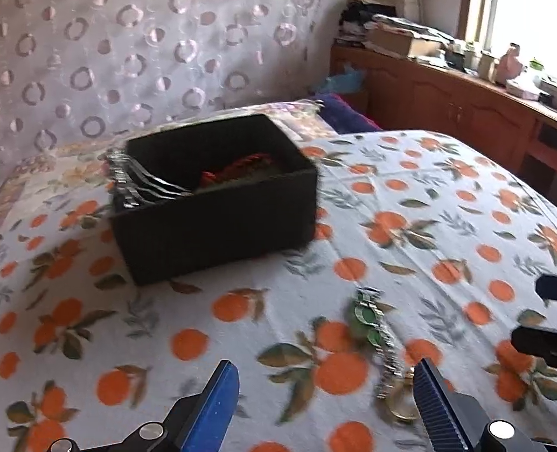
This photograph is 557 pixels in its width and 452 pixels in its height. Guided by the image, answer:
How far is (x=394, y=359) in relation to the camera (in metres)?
0.152

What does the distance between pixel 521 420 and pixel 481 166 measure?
0.320 metres

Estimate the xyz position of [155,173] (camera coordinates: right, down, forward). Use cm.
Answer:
(-10.9, -4.9, 27.8)

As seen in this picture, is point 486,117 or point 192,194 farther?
point 486,117

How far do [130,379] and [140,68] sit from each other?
6.635 feet

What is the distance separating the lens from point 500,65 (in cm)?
119.1

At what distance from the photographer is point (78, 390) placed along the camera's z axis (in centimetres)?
14.1

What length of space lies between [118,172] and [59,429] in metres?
0.153

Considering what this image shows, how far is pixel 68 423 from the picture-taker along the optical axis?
0.125 m

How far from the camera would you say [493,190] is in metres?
0.300

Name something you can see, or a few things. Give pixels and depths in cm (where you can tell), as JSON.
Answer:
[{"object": "black box", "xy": [215, 199], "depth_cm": 18.3}, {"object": "wooden cabinet", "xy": [515, 125], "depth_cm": 102.9}, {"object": "green-stone chain", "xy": [374, 329]}, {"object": "gold ring", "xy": [400, 402]}]

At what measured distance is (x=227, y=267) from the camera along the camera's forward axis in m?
0.213

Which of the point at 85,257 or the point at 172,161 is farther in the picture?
the point at 172,161

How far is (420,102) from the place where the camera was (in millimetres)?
1495

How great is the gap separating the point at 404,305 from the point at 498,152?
1328 millimetres

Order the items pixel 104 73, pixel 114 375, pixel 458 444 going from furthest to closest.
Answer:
pixel 104 73 > pixel 114 375 > pixel 458 444

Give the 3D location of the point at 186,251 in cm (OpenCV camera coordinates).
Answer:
(-5.6, 1.4, 19.7)

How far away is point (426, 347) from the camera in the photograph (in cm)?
15.6
